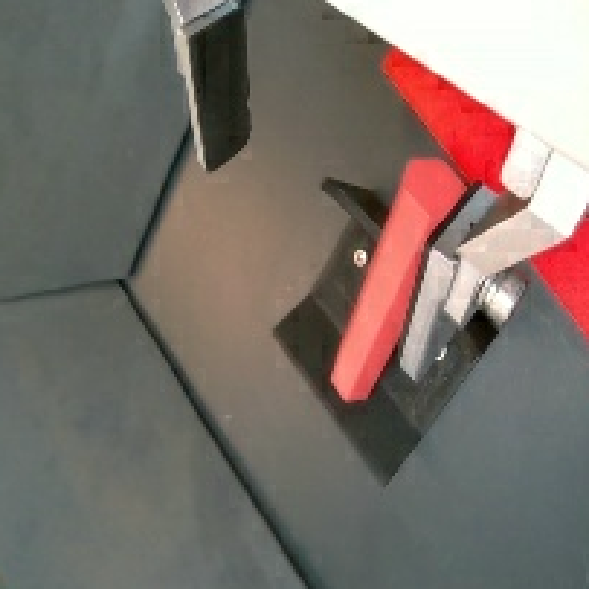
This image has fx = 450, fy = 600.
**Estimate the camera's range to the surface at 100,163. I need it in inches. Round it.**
17 inches from the camera.

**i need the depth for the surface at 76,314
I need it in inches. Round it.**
Somewhere near 19 inches.

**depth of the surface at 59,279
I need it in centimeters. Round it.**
The surface at 59,279 sits about 47 centimeters away.

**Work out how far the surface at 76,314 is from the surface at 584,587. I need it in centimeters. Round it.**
They're about 47 centimeters apart.

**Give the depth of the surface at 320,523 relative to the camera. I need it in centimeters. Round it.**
The depth is 38 centimeters.

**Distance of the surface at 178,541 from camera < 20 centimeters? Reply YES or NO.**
NO

